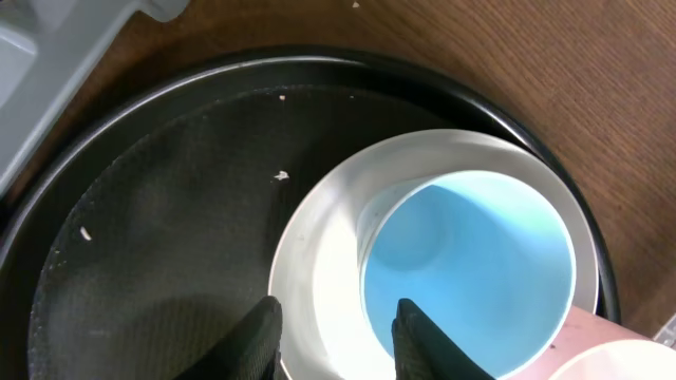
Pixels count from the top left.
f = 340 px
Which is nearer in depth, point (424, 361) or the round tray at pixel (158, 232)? point (424, 361)
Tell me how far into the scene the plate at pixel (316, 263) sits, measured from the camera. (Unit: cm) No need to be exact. 20cm
